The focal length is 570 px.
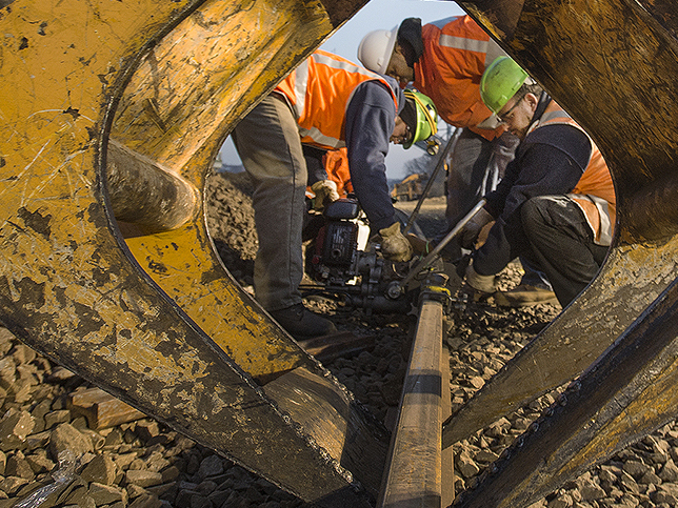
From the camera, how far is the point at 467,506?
110 cm

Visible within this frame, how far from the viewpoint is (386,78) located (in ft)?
14.2

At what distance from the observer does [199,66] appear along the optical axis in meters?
1.74

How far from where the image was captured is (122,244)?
1.17 metres

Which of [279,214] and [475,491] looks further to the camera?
[279,214]

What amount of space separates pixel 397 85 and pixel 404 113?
1.63 ft

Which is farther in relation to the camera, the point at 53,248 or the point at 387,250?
the point at 387,250

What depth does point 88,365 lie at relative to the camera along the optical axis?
116 centimetres

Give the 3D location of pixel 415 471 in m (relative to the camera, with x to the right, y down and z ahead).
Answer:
(0.17, 0.48, 1.22)

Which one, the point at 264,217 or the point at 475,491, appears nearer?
the point at 475,491

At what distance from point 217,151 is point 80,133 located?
0.80 m

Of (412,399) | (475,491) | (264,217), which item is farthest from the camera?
(264,217)

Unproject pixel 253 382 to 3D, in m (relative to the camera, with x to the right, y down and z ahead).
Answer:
(-0.17, 0.27, 1.22)

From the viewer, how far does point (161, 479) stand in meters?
1.86

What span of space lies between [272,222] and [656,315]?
311 cm

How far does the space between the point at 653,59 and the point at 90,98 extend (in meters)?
1.37

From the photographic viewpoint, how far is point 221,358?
3.98 feet

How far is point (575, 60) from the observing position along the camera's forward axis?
5.45 feet

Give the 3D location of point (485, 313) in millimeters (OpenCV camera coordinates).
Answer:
(1084, 440, 4007)

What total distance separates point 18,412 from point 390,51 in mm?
3626

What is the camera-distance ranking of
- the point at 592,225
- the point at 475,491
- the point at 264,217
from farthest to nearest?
1. the point at 264,217
2. the point at 592,225
3. the point at 475,491

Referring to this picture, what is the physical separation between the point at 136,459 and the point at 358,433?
30.9 inches

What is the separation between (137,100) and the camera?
5.55 feet
